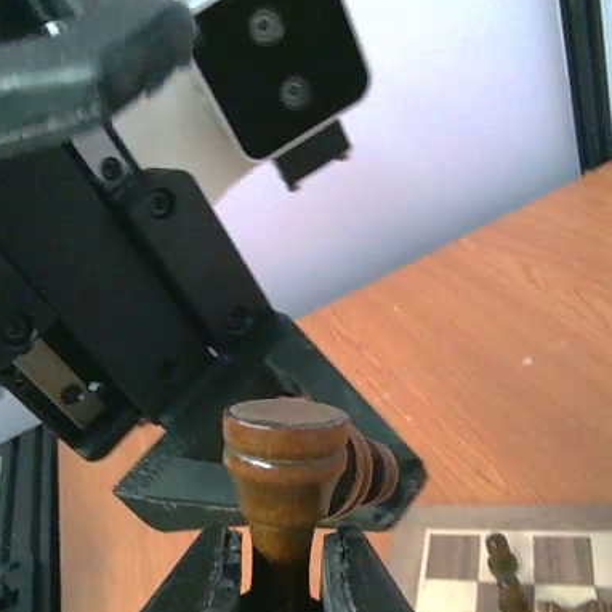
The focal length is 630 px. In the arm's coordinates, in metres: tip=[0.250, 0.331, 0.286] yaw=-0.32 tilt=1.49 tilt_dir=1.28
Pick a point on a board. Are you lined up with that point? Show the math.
Board: at (599, 590)
Where the gripper would land if lowered vertically: (287, 551)
Error right in the picture: about 0.085 m
Error up in the picture: about 0.139 m (measured in the arm's xy plane; from this camera angle, the point appears below the landing spot)
Picture right, in the arm's axes = (cos(yaw), sin(yaw)) = (cos(-0.32), sin(-0.32)) = (0.949, -0.315)
Picture up, in the arm's axes = (-sin(yaw), cos(yaw)) = (0.315, 0.949)
Move = error right * picture right + error up * picture up = 0.085 * (0.949, -0.315) + 0.139 * (0.315, 0.949) = (0.124, 0.105) m
Target = tip + move = (0.250, 0.331) + (0.124, 0.105) = (0.374, 0.436) m
Distance to move = sqrt(0.124^2 + 0.105^2) = 0.162 m
Lined up (within 0.02 m)? 0.162 >= 0.02, so no
